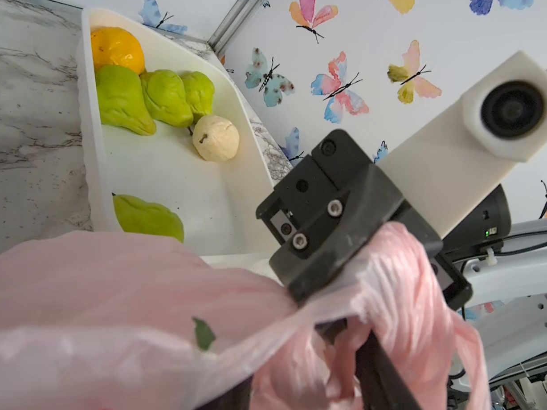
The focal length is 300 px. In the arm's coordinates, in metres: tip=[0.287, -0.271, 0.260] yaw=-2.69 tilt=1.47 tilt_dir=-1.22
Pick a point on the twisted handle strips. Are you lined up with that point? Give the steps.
Twisted handle strips: at (402, 281)
Where the gripper would land if lowered straight down: below the image
Error right in the image ≈ 0.000 m
Error up in the image ≈ 0.005 m
Image right, in the arm's axes = (cos(yaw), sin(yaw)) = (cos(-2.69), sin(-2.69)) = (-0.900, -0.436)
Image up, in the arm's axes = (-sin(yaw), cos(yaw)) = (0.436, -0.900)
Move = error right * image right + error up * image up = 0.000 * (-0.900, -0.436) + 0.005 * (0.436, -0.900) = (0.002, -0.005) m
Goal = tip + move = (0.287, -0.271) + (0.002, -0.005) = (0.289, -0.276) m
Length of the move = sqrt(0.002^2 + (-0.005)^2) = 0.005 m
Lined up (within 0.02 m)? 0.005 < 0.02, so yes
